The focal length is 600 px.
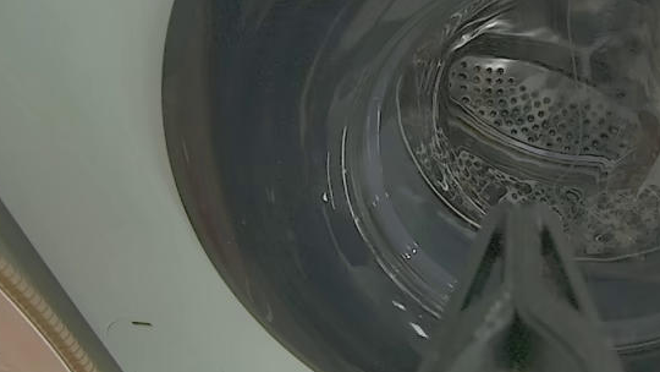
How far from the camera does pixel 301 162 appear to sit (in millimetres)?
399

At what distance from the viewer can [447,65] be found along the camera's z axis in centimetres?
37.7

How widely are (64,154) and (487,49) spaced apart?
312mm

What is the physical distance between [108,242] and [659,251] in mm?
429

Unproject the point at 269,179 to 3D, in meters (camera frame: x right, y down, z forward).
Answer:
(-0.035, -0.004, 0.404)

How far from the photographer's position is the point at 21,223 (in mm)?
555

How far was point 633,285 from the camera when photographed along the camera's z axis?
0.407 meters

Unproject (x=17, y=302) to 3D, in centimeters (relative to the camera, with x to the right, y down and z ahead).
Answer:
(-18.2, 7.1, 41.9)

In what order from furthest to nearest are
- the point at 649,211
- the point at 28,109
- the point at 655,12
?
the point at 28,109 → the point at 649,211 → the point at 655,12

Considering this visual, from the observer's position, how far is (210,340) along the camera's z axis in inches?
22.43

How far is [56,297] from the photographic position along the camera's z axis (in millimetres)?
608

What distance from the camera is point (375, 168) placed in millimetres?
411

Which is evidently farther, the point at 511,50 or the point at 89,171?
the point at 89,171

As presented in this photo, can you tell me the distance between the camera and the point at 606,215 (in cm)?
39.8

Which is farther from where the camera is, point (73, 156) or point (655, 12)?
point (73, 156)

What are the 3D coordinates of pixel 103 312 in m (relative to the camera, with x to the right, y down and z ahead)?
(-0.192, 0.112, 0.594)

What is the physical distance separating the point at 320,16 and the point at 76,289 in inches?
14.51

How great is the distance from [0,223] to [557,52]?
1.585ft

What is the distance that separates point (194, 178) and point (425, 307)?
0.187m

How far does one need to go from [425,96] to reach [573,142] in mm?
105

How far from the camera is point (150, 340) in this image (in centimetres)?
59.9

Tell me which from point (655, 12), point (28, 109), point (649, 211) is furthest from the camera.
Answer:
point (28, 109)

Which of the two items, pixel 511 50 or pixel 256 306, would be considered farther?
pixel 256 306
